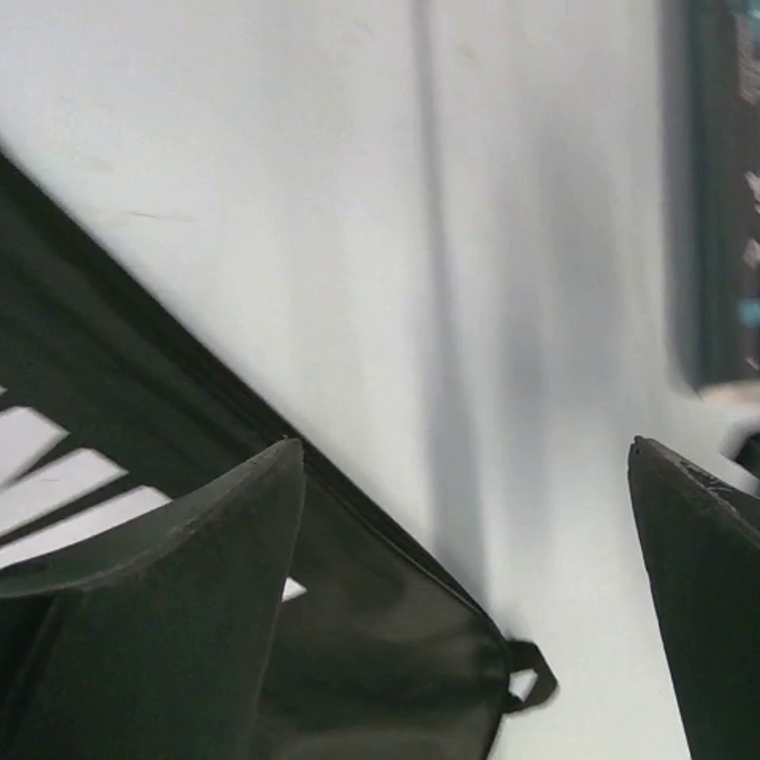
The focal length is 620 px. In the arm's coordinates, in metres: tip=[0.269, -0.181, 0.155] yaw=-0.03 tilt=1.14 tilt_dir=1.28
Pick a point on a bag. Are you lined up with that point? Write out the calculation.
Bag: at (105, 415)
Spot straight below the gripper: (306, 481)
Gap right in the picture ≈ -0.082 m
Gap up in the picture ≈ 0.025 m
Picture right, in the arm's axes = (cos(yaw), sin(yaw)) = (cos(-0.03), sin(-0.03)) = (1.000, -0.030)
Picture up, in the arm's axes = (-sin(yaw), cos(yaw)) = (0.030, 1.000)
Move = gap right × picture right + gap up × picture up = -0.082 × (1.000, -0.030) + 0.025 × (0.030, 1.000) = (-0.081, 0.027) m
Target = tip + move = (0.269, -0.181) + (-0.081, 0.027) = (0.188, -0.154) m
Distance to move = √((-0.081)² + 0.027²) = 0.085 m
Lined up (within 0.02 m)? 0.085 ≥ 0.02, so no
